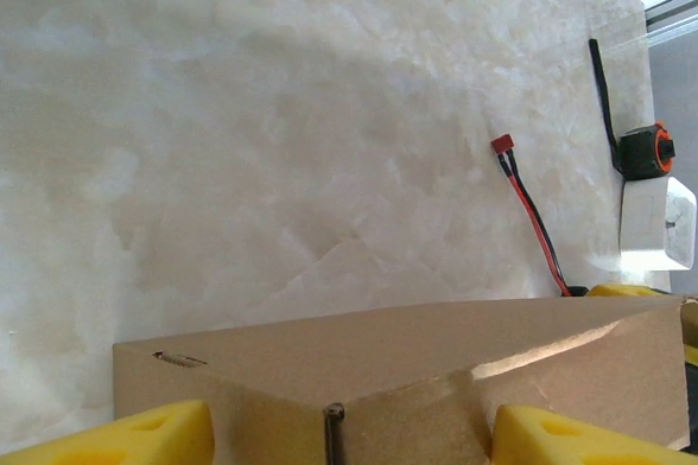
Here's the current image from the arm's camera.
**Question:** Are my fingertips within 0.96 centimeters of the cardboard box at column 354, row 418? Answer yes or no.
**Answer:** No

